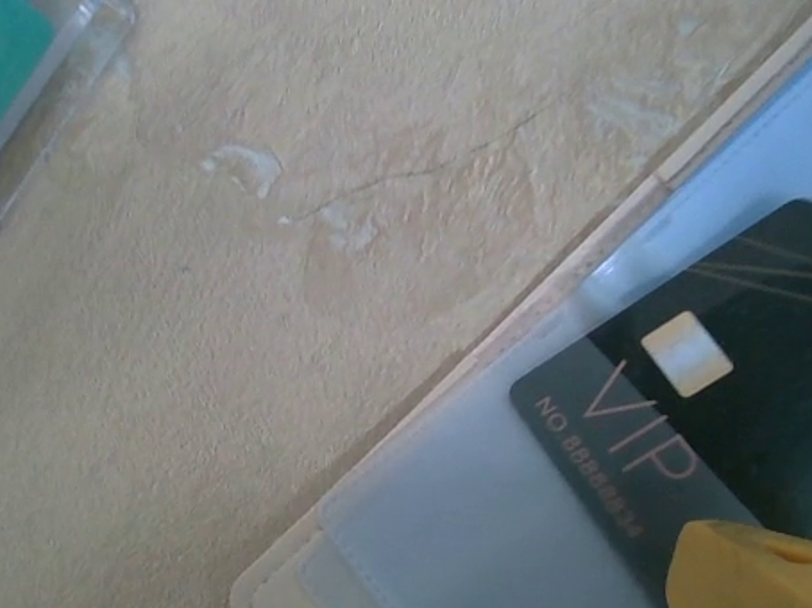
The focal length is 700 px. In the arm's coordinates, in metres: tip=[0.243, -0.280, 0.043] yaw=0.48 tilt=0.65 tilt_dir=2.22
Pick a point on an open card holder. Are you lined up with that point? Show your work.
Open card holder: at (462, 587)
Where the gripper would land if lowered vertically: (335, 534)
Offset right in the picture ≈ 0.021 m
Offset up in the picture ≈ -0.007 m
Picture right, in the arm's axes = (cos(yaw), sin(yaw)) = (cos(0.48), sin(0.48)) = (0.887, 0.462)
Picture up, in the arm's axes = (-sin(yaw), cos(yaw)) = (-0.462, 0.887)
Move = offset right × picture right + offset up × picture up = 0.021 × (0.887, 0.462) + (-0.007) × (-0.462, 0.887) = (0.022, 0.003) m
New position = tip + move = (0.243, -0.280) + (0.022, 0.003) = (0.265, -0.277) m
Distance to move = √(0.022² + 0.003²) = 0.022 m
Lined up (within 0.02 m)? 0.022 ≥ 0.02, so no
